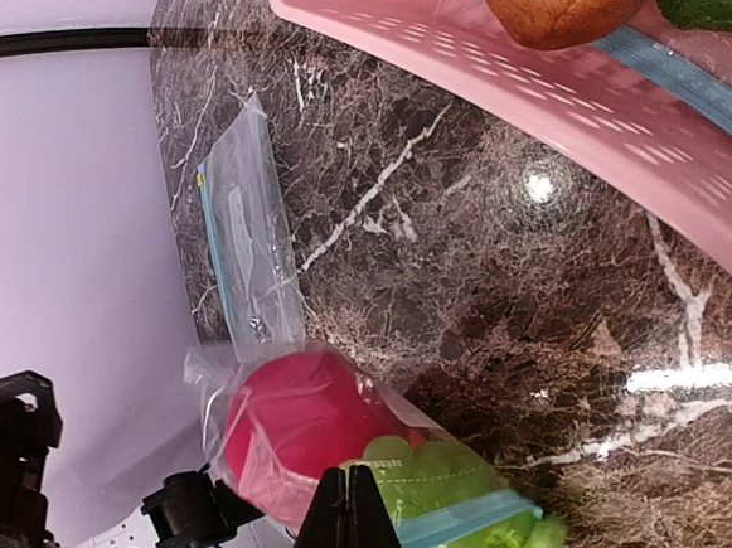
Prompt: Which of the spot at x=69, y=108 or the spot at x=488, y=378 is the shorter distance from the camera?
Response: the spot at x=488, y=378

Prompt: Give me the range from the camera to the spot at x=497, y=338. (in cm)
Response: about 19.5 centimeters

Prompt: depth from camera for the spot at x=53, y=425
(in cm)
Response: about 18.0 centimeters

Prompt: The spot at x=310, y=422 further away than the spot at x=644, y=188? Reply YES or NO.
Response: YES

Prompt: what is distance of the spot at x=481, y=161 to the camera
(in cm)
Response: about 18.3 centimeters

Prompt: Based on this photo, what's the distance between the spot at x=69, y=108 and the spot at x=53, y=425 in cm?
Response: about 63.7 centimeters

